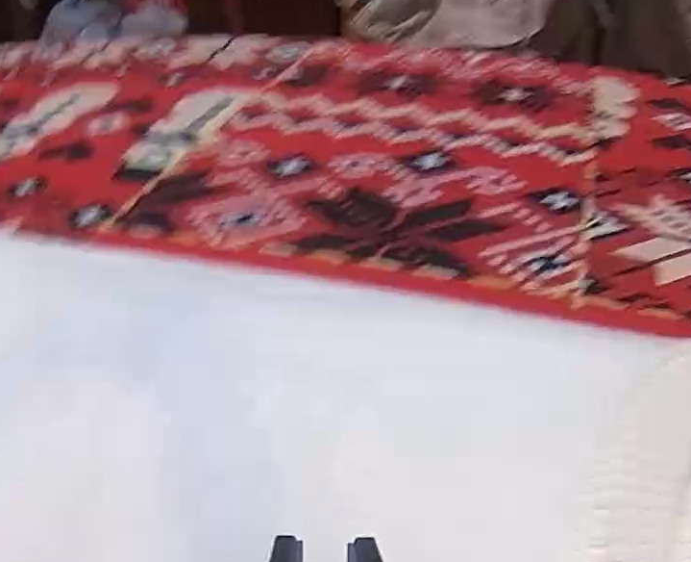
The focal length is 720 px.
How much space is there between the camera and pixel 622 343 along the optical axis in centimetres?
22.7

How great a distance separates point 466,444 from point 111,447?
107mm

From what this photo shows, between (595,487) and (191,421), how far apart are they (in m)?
0.12

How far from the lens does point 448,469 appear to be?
0.19 meters

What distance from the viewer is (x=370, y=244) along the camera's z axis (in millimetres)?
313

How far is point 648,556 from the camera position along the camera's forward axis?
164 millimetres

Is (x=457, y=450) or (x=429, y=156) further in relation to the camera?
(x=429, y=156)

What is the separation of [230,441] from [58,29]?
221.4cm

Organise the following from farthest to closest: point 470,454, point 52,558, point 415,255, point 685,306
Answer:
point 415,255
point 685,306
point 470,454
point 52,558

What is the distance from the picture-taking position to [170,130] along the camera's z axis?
1.439ft

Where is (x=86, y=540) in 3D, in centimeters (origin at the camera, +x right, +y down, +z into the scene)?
(-7.2, 7.0, 17.8)

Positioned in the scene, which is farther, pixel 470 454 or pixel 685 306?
pixel 685 306

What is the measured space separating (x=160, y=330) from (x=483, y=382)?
0.12 metres

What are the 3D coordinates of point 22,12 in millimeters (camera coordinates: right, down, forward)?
(-995, -878, 1980)

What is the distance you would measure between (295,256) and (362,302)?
58 millimetres

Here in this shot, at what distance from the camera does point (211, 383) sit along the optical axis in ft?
0.74

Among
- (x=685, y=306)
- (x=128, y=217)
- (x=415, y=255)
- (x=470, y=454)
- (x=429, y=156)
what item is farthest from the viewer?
(x=429, y=156)

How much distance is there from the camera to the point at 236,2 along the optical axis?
5.897ft

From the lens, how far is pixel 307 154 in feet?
1.30

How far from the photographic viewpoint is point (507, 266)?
29.6 cm

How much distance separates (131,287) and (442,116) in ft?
0.79

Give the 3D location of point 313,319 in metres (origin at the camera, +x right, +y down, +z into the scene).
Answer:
(-0.011, 0.013, 0.253)

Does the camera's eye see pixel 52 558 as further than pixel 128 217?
No
